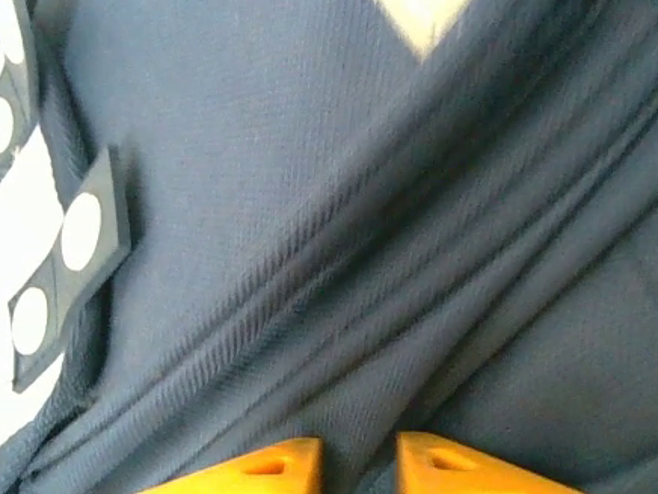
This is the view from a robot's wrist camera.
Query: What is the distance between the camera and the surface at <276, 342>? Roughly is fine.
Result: 4 in.
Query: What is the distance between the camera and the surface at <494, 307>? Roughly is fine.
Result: 3 in.
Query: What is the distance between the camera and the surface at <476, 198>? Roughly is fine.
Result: 3 in.
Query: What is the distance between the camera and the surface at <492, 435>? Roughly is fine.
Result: 3 in.
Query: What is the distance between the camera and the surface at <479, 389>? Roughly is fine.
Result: 3 in.
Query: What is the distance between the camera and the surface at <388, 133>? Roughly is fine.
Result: 3 in.
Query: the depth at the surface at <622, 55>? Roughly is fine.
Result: 3 in.
